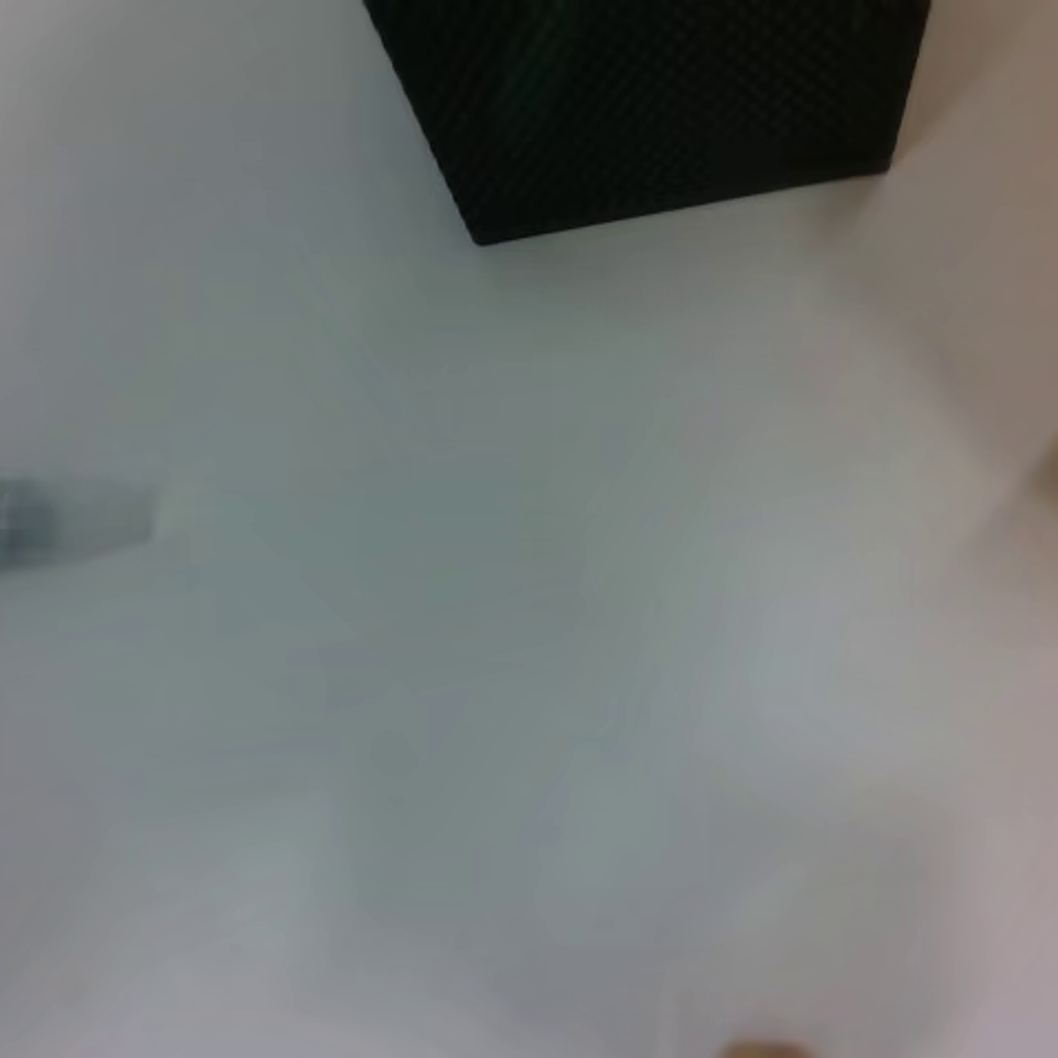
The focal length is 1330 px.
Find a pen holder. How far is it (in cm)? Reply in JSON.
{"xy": [673, 100], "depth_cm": 19.6}
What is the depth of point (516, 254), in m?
0.24
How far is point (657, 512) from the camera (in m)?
0.22
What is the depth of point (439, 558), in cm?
22.8
